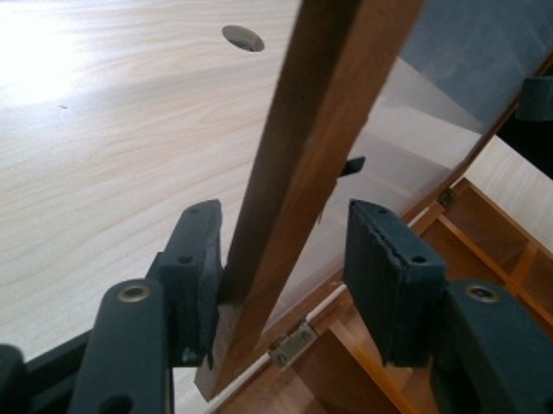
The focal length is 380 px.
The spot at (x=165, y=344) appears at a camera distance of 0.056 meters.
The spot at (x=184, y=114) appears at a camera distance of 0.294 meters.
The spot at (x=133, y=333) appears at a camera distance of 0.056 meters.
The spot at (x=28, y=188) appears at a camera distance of 0.203 meters.
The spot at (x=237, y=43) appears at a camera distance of 0.398 meters.
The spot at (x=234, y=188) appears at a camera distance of 0.268 meters.
